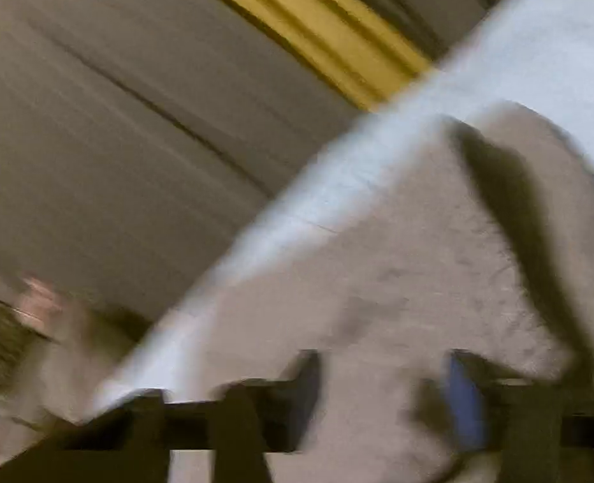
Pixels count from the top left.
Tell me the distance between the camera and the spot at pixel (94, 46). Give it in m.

around 1.19 m

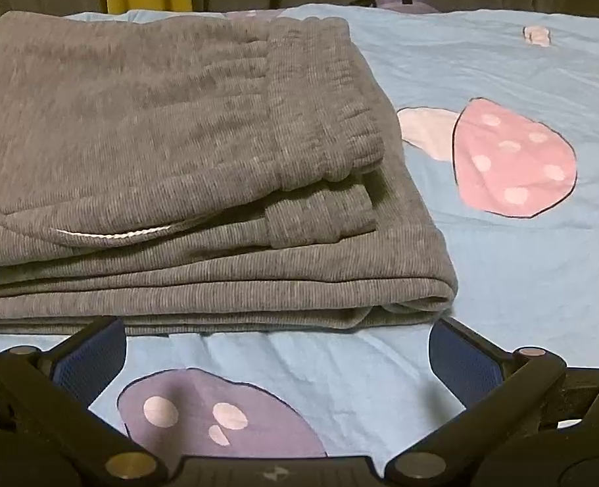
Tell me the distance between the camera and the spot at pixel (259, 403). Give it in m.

around 0.17 m

